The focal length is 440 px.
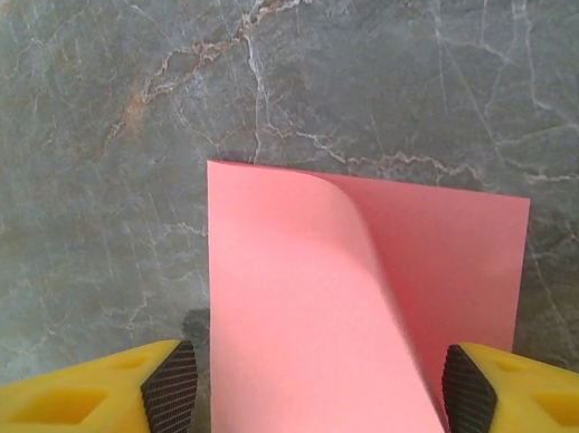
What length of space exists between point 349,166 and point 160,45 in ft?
0.272

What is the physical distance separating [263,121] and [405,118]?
44 millimetres

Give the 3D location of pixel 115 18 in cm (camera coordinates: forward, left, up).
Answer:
(16.0, 6.4, 7.3)

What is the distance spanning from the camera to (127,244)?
0.181m

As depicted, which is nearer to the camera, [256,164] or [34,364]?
[256,164]

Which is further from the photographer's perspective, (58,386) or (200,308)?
(200,308)

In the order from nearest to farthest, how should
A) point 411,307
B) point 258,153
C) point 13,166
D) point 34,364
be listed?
point 411,307 → point 258,153 → point 13,166 → point 34,364

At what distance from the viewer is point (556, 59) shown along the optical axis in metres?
0.076

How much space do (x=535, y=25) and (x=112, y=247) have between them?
0.171 metres

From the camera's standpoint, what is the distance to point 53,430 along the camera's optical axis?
62 mm

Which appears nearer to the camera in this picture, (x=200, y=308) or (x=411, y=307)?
(x=411, y=307)

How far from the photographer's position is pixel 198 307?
159mm

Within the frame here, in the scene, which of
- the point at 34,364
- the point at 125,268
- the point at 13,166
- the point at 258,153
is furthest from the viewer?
the point at 34,364

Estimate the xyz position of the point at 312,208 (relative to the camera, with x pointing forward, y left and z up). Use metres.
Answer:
(0.117, -0.006, 0.002)

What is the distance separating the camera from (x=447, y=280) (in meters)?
0.097

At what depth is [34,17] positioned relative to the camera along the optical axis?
7.84 inches

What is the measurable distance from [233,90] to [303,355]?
81 millimetres

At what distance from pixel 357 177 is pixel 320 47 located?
3.4cm

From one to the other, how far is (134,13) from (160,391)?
0.130 meters

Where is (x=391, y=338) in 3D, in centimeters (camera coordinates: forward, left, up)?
(10.9, -2.6, -3.0)

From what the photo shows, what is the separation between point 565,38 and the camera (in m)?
0.075

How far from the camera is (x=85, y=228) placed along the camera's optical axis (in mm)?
201

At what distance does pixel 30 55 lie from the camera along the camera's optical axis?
20.7 centimetres
